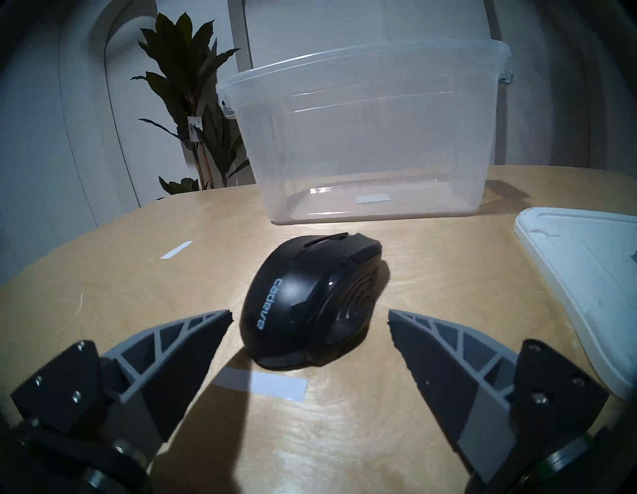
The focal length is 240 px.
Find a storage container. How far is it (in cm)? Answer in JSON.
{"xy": [370, 131], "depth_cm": 21.8}
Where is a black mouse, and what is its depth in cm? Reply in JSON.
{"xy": [308, 306], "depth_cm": 10.1}
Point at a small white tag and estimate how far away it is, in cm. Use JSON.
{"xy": [377, 198], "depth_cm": 25.2}
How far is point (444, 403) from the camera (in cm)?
6.4
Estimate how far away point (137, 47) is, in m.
1.38
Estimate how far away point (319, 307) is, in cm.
10.1
